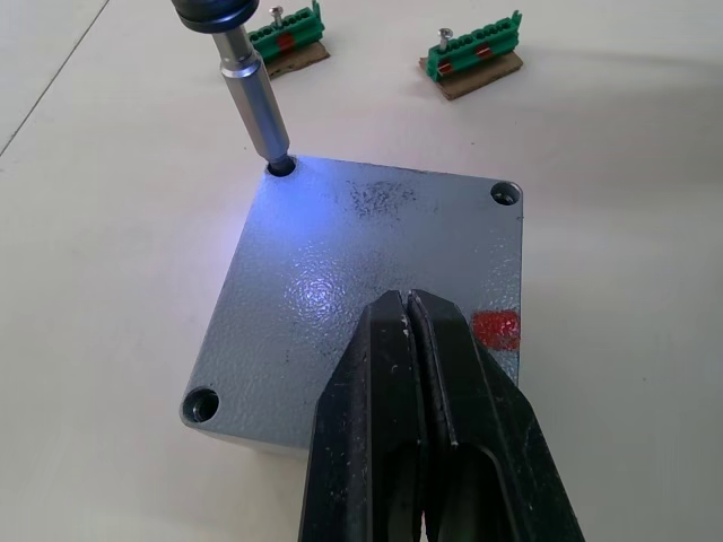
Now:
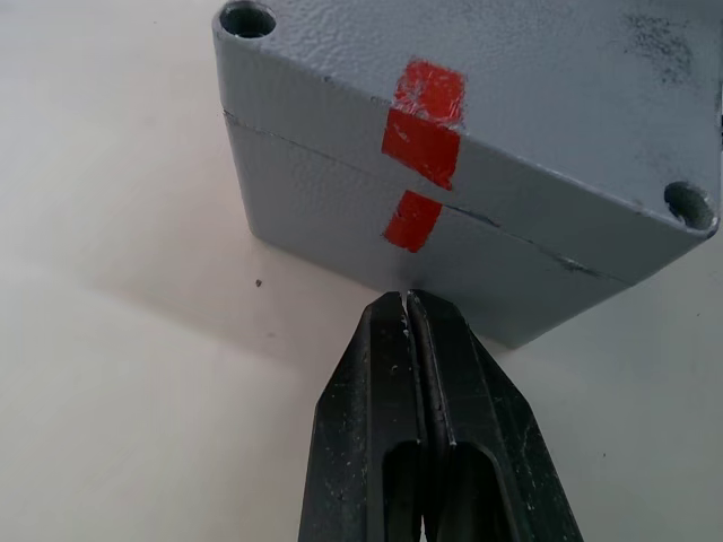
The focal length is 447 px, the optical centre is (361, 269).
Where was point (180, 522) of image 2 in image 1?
out of view
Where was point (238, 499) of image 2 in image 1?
out of view
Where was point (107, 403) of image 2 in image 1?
out of view
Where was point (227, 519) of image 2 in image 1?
out of view
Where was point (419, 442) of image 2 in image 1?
on the gripper
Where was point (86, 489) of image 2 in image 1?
out of view
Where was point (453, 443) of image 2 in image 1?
on the gripper
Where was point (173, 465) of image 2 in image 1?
out of view
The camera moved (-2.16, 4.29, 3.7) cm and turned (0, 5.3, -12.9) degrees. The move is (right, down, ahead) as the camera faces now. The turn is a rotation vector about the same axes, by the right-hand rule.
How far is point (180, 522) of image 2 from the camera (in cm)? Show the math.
Same point in image 1: out of view, so can't triangulate
Depth ≈ 8.1 cm
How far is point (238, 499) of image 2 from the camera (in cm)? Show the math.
Same point in image 1: out of view, so can't triangulate
Depth ≈ 8.4 cm
